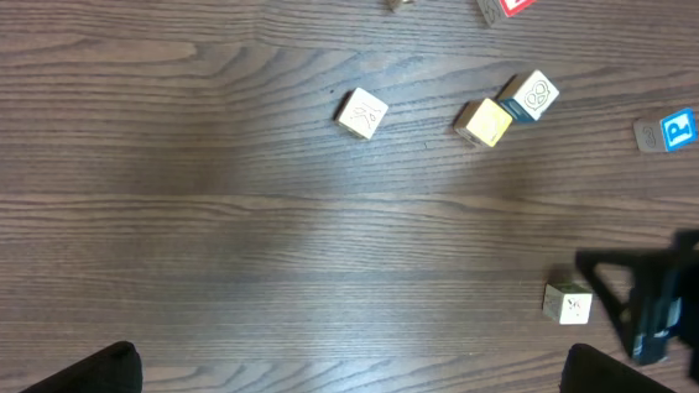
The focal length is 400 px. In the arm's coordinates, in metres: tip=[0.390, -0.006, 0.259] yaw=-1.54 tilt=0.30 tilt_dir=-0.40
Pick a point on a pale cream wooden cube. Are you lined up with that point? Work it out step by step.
Pale cream wooden cube: at (364, 110)
Where the gripper would land: (305, 206)
Error right in the picture ≈ 0.046 m
Error up in the picture ≈ 0.081 m
Picture right, in the arm's axes = (cos(yaw), sin(yaw)) = (cos(-1.54), sin(-1.54)) = (0.031, -1.000)
Picture up, in the arm's axes = (-sin(yaw), cos(yaw)) = (1.000, 0.031)
Move = error right · picture right + error up · picture up = 0.046 · (0.031, -1.000) + 0.081 · (1.000, 0.031) = (0.082, -0.043) m
Target = tip + move = (0.390, -0.006) + (0.082, -0.043) = (0.472, -0.049) m
Length of the move = √(0.082² + (-0.043)²) = 0.093 m
Lined up (within 0.02 m)? 0.093 ≥ 0.02, so no
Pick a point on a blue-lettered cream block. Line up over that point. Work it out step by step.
Blue-lettered cream block: at (667, 131)
Where the gripper would land: (305, 206)
Error right in the picture ≈ 0.314 m
Error up in the picture ≈ 0.070 m
Picture right, in the arm's axes = (cos(yaw), sin(yaw)) = (cos(-1.54), sin(-1.54)) = (0.031, -1.000)
Picture up, in the arm's axes = (-sin(yaw), cos(yaw)) = (1.000, 0.031)
Move = error right · picture right + error up · picture up = 0.314 · (0.031, -1.000) + 0.070 · (1.000, 0.031) = (0.080, -0.312) m
Target = tip + move = (0.390, -0.006) + (0.080, -0.312) = (0.470, -0.318) m
Length of the move = √(0.080² + (-0.312)²) = 0.322 m
Lined up to begin with (within 0.02 m)? 0.322 ≥ 0.02, so no
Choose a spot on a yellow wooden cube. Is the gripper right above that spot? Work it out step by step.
Yellow wooden cube: at (483, 124)
Where the gripper would land: (305, 206)
Error right in the picture ≈ 0.143 m
Error up in the picture ≈ 0.073 m
Picture right, in the arm's axes = (cos(yaw), sin(yaw)) = (cos(-1.54), sin(-1.54)) = (0.031, -1.000)
Picture up, in the arm's axes = (-sin(yaw), cos(yaw)) = (1.000, 0.031)
Move = error right · picture right + error up · picture up = 0.143 · (0.031, -1.000) + 0.073 · (1.000, 0.031) = (0.077, -0.141) m
Target = tip + move = (0.390, -0.006) + (0.077, -0.141) = (0.467, -0.147) m
Length of the move = √(0.077² + (-0.141)²) = 0.161 m
Lined up (within 0.02 m)? 0.161 ≥ 0.02, so no
